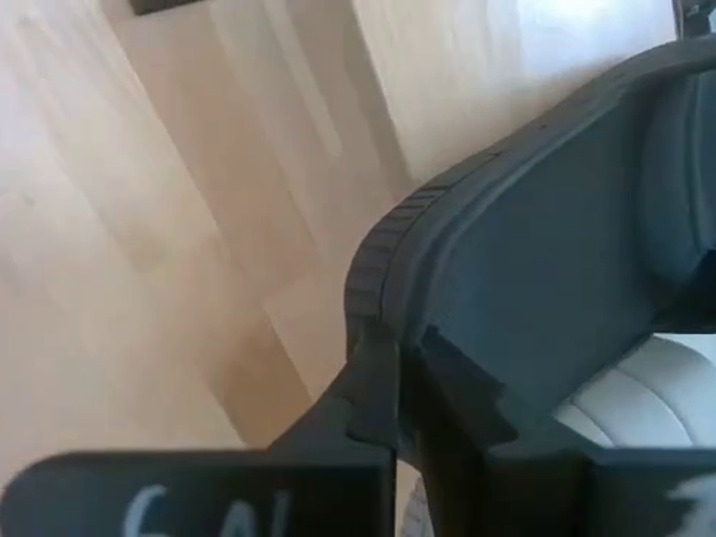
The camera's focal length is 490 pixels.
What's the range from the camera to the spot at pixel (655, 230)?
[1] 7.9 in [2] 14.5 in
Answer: 1
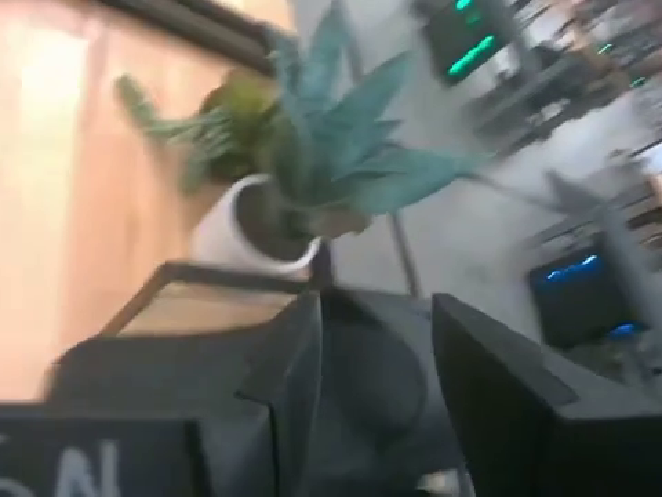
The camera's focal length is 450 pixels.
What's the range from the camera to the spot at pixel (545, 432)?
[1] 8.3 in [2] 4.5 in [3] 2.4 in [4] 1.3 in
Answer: 3
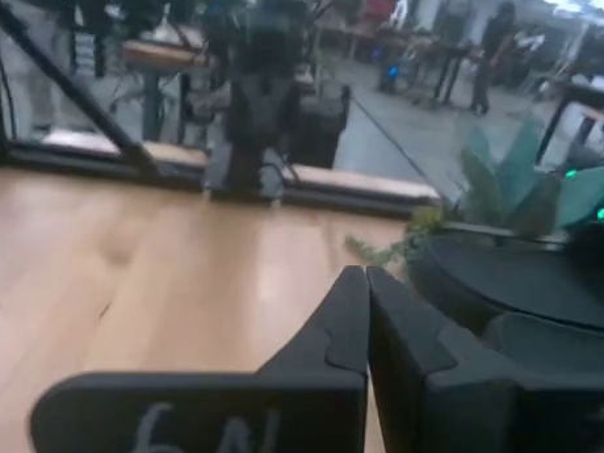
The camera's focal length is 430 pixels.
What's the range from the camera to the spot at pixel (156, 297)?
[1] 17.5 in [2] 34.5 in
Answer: 1
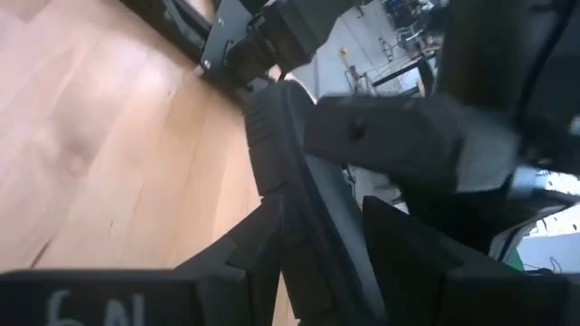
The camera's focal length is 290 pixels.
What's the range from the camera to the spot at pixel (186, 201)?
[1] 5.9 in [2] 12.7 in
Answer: 2
